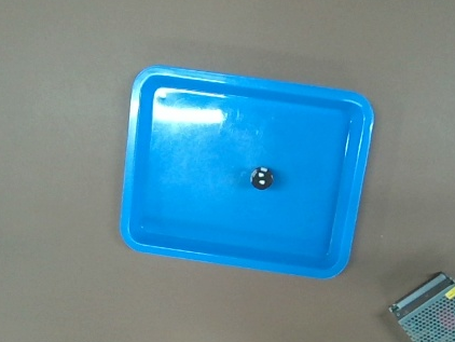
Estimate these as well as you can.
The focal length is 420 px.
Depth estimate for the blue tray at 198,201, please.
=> around 0.619 metres
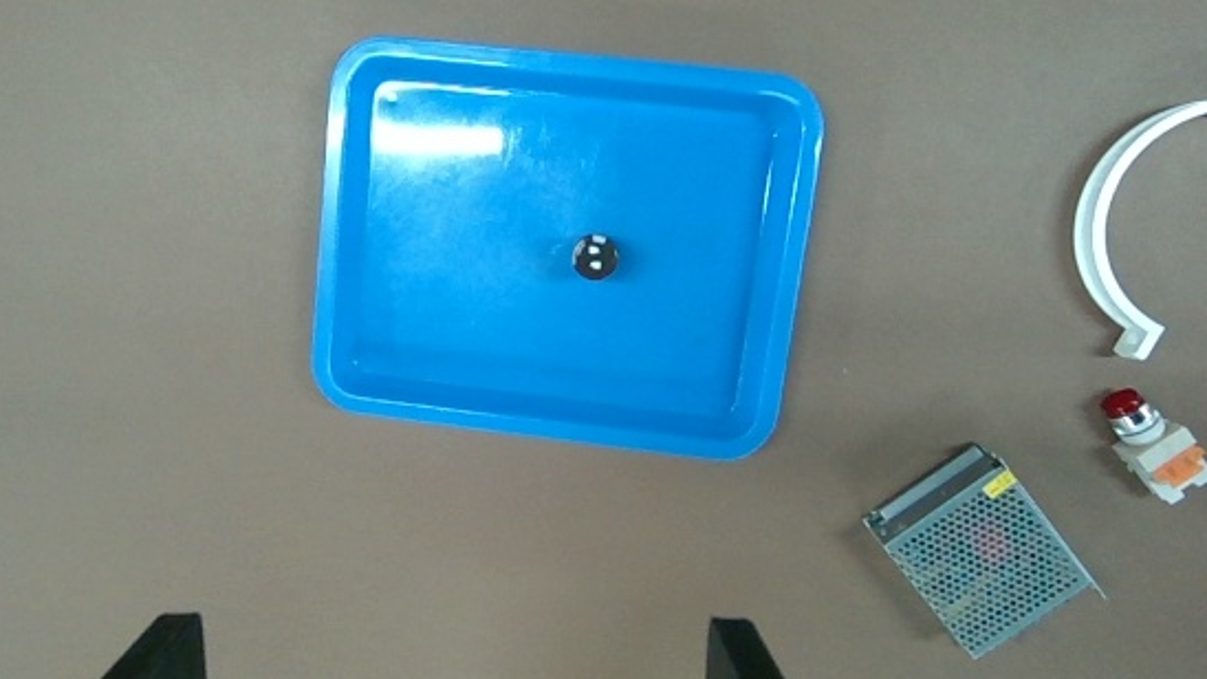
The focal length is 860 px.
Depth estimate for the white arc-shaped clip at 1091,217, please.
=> around 0.568 metres
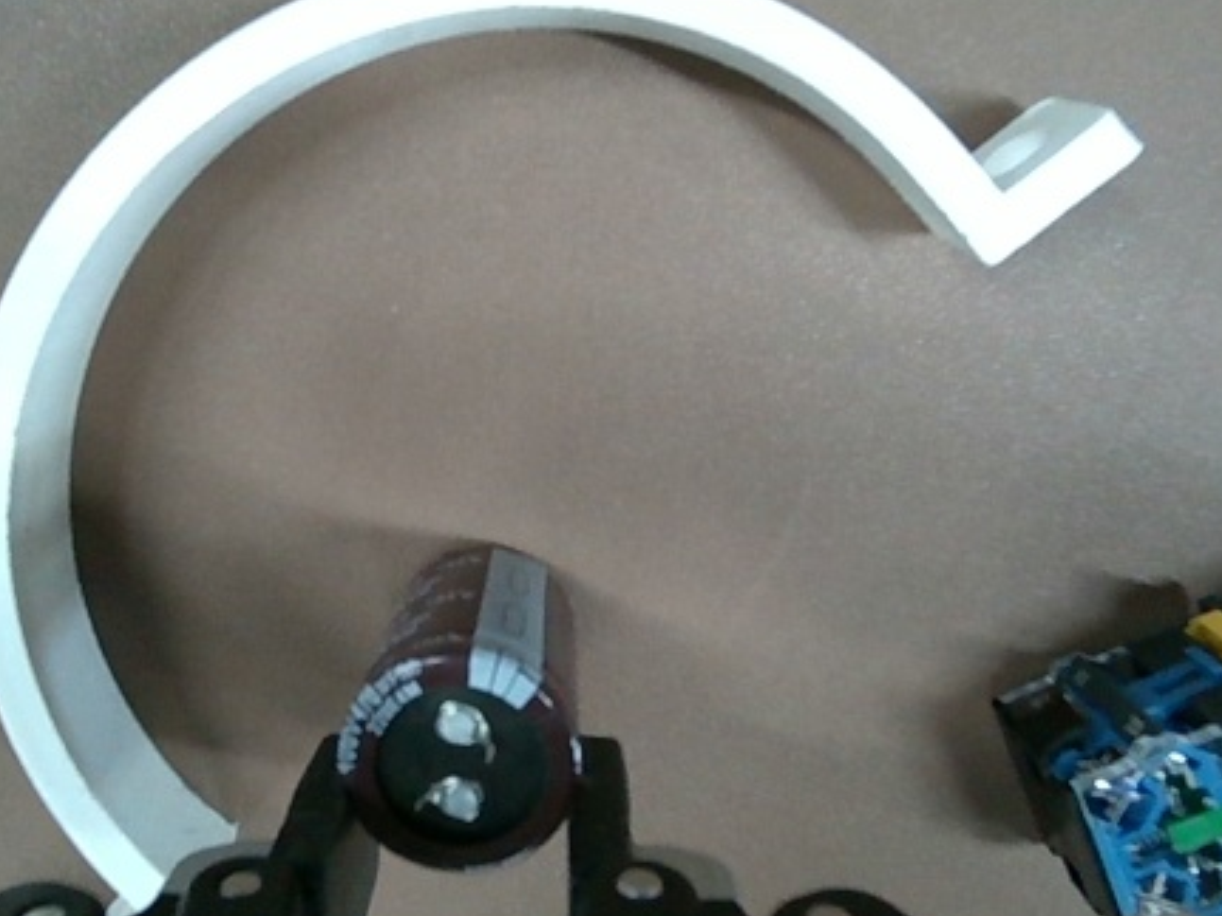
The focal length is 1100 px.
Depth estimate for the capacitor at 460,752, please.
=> around 0.139 metres
